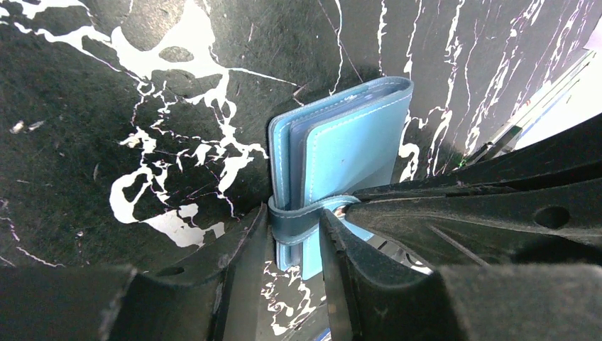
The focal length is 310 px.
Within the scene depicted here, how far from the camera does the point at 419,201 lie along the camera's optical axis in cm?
13.6

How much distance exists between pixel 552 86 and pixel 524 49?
20.4 centimetres

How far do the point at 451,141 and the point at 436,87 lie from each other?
0.09 metres

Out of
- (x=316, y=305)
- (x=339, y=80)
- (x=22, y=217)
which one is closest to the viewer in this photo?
(x=22, y=217)

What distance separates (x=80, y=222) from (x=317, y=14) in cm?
10.7

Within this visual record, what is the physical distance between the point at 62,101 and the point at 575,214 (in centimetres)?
15.5

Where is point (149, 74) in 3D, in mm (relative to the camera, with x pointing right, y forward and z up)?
(-42, 87, 28)

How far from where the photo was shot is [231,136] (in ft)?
0.38

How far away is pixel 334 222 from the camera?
118 mm

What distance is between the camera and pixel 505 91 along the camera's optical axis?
295 mm

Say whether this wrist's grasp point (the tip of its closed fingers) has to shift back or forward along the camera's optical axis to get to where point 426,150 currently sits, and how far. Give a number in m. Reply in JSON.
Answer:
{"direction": "forward", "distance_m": 0.094}

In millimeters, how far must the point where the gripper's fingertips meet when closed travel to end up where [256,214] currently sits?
25

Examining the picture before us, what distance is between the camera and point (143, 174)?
0.10 meters

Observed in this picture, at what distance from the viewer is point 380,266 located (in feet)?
0.25

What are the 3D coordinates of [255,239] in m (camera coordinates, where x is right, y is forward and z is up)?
(-0.014, 0.112, -0.024)

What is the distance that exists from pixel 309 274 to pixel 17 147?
15.8 centimetres

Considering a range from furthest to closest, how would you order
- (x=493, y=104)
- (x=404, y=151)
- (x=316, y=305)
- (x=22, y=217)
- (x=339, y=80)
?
(x=493, y=104), (x=316, y=305), (x=404, y=151), (x=339, y=80), (x=22, y=217)

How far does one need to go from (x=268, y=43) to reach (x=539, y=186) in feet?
0.37

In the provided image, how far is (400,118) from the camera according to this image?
0.15 metres

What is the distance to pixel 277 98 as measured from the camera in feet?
0.40

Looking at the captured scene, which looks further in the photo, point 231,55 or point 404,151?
point 404,151

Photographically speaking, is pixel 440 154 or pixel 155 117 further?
pixel 440 154

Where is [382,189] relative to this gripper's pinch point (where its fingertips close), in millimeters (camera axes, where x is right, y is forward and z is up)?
(45, 1, 10)

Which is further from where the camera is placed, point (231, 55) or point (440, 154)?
point (440, 154)

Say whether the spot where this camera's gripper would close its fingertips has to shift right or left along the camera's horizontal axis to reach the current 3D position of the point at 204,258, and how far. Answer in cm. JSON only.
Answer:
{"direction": "left", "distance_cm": 2.2}

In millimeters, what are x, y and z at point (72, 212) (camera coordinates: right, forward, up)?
(-68, 92, -12)

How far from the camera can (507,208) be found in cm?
11.3
